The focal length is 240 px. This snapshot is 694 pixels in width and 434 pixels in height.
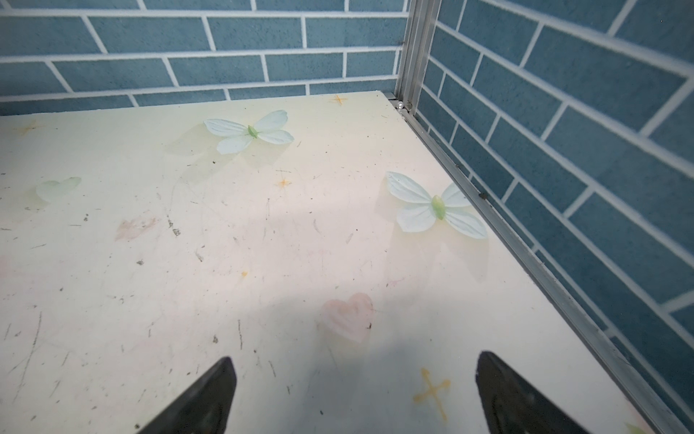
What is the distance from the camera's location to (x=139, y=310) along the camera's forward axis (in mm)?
168

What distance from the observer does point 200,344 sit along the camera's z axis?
15.7 cm

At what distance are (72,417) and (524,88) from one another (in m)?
0.424

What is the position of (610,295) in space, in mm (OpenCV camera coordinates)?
(230, 56, 217)

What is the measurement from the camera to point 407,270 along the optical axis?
0.202 meters

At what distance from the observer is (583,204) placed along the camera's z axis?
8.80 inches

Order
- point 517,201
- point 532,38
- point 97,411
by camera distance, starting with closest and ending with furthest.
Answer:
point 97,411, point 532,38, point 517,201

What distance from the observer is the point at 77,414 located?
132 mm

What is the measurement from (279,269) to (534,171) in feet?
0.910

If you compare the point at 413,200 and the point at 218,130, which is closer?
the point at 413,200

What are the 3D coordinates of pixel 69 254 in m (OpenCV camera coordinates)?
(-0.222, 0.019, 0.191)

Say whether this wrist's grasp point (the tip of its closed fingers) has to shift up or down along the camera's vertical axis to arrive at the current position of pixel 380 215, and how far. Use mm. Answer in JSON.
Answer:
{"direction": "up", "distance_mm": 61}

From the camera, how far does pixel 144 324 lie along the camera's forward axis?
0.162 m

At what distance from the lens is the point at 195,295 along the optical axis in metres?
0.177

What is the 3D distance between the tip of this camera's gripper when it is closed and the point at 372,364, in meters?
0.071

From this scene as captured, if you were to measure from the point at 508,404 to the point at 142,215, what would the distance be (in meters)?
0.284

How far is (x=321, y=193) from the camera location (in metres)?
0.251

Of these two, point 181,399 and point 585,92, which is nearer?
point 181,399

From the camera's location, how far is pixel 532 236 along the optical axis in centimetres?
28.1

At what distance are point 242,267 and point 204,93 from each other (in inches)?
12.54

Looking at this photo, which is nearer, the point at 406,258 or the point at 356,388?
the point at 356,388

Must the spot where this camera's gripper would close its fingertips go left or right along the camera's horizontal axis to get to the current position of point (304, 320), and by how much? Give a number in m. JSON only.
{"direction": "left", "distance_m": 0.033}

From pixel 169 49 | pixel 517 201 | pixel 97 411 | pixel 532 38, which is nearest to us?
pixel 97 411

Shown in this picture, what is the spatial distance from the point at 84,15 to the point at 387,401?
48.8 centimetres

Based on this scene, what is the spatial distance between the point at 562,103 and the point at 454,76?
6.57 inches

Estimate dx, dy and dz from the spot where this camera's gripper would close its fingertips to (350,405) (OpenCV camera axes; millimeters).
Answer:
(-1, 47, 48)

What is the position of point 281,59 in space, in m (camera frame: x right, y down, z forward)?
(-0.110, -0.241, 0.373)
